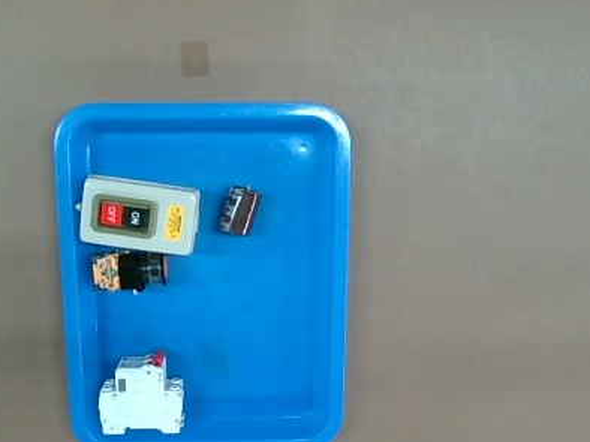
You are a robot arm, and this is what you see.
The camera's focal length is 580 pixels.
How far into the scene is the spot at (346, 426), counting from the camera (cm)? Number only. 59.2
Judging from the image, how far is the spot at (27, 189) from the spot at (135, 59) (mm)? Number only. 156
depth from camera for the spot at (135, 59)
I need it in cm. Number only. 52.7
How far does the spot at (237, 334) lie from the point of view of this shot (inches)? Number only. 22.3
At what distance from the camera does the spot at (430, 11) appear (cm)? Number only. 56.0
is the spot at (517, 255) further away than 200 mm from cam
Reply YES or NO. YES.
